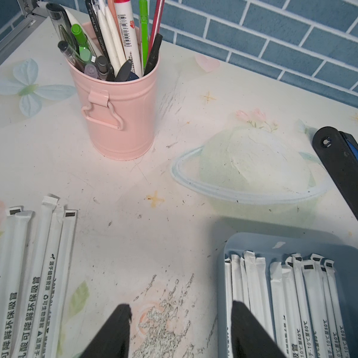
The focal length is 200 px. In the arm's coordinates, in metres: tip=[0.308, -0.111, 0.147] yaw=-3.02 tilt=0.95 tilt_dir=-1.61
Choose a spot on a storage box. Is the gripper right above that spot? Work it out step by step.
Storage box: at (256, 245)
Going straight down, the gripper lands at: (153, 301)
Offset right in the picture ≈ 0.121 m
Offset up in the picture ≈ 0.057 m
Picture right, in the arm's axes = (cos(yaw), sin(yaw)) = (cos(-3.02), sin(-3.02)) = (-0.993, -0.121)
Picture up, in the arm's axes = (-sin(yaw), cos(yaw)) = (0.121, -0.993)
Move = offset right * picture right + offset up * picture up = 0.121 * (-0.993, -0.121) + 0.057 * (0.121, -0.993) = (-0.113, -0.071) m
Target = tip + move = (0.308, -0.111) + (-0.113, -0.071) = (0.195, -0.182) m
Distance to move = sqrt((-0.113)^2 + (-0.071)^2) = 0.133 m
Lined up (within 0.02 m)? 0.133 >= 0.02, so no
